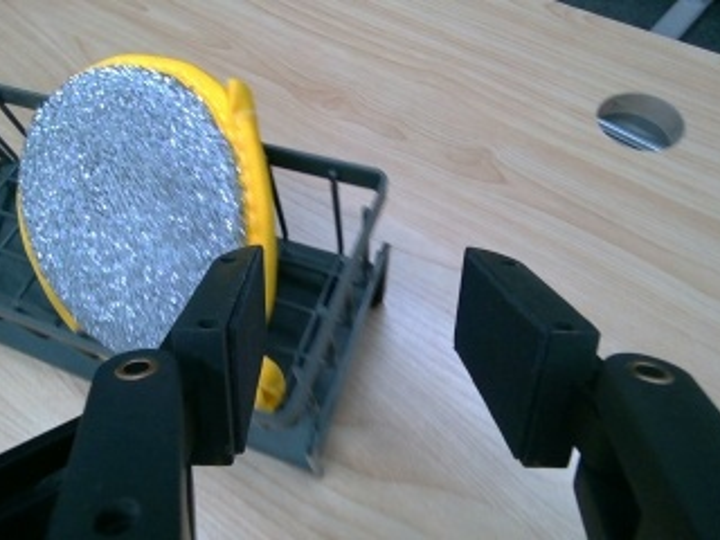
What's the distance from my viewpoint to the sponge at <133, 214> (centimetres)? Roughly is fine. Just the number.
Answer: 16
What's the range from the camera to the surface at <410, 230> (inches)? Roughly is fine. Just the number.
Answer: 11
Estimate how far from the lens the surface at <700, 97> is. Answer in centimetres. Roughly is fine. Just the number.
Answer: 33
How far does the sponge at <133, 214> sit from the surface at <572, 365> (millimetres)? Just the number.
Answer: 146
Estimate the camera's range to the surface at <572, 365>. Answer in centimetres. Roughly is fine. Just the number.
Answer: 8
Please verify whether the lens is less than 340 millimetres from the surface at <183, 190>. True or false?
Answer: True.
